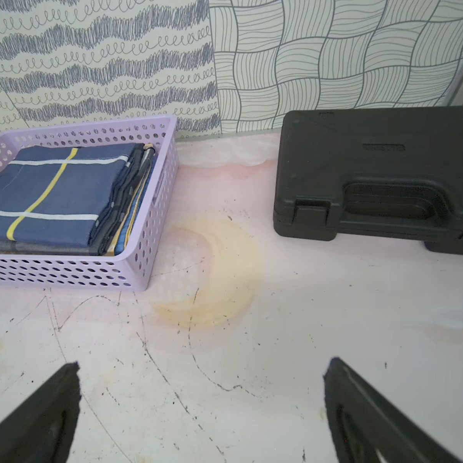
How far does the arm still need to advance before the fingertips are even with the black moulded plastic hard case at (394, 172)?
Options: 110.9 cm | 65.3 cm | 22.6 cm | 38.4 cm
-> 22.6 cm
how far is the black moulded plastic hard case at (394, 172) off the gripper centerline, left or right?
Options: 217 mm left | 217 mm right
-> 217 mm right
